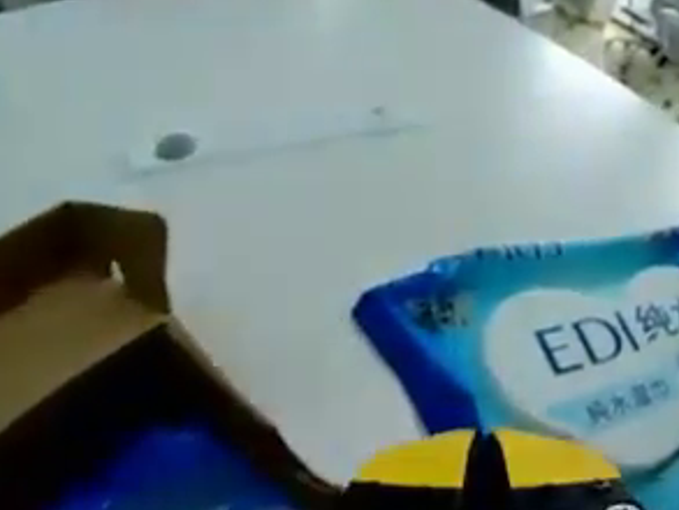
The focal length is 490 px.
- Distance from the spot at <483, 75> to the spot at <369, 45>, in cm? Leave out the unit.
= 16.5
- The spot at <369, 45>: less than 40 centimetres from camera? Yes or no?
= no
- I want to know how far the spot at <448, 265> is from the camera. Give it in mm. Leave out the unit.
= 151
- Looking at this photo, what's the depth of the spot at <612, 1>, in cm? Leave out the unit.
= 353.9
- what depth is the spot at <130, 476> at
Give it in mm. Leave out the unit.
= 164
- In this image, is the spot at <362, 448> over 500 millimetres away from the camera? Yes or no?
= no
